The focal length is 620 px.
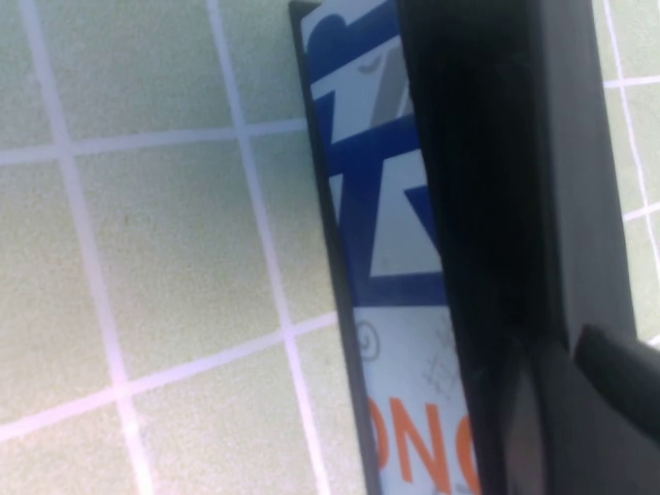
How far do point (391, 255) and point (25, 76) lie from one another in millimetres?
80

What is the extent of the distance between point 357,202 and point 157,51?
0.054 metres

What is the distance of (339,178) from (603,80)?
0.462ft

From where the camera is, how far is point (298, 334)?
5.87 inches

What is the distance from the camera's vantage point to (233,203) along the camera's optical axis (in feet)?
0.465

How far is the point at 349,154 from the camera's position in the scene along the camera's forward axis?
0.466 feet

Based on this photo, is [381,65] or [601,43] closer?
[381,65]

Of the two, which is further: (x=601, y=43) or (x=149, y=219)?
(x=601, y=43)

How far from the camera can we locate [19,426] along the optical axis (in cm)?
11.4

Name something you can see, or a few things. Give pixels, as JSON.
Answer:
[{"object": "glasses case", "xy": [413, 309]}]

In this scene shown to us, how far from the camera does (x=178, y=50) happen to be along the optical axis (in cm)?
13.8

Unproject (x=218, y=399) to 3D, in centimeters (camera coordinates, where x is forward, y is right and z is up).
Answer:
(13.5, -2.4, -3.0)

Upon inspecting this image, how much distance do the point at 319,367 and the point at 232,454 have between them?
0.029m

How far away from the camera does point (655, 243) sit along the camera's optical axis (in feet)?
0.788

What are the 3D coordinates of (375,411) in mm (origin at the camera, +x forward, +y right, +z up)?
(148, 11, -36)

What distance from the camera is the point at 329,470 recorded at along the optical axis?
0.153 meters

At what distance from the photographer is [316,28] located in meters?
0.147
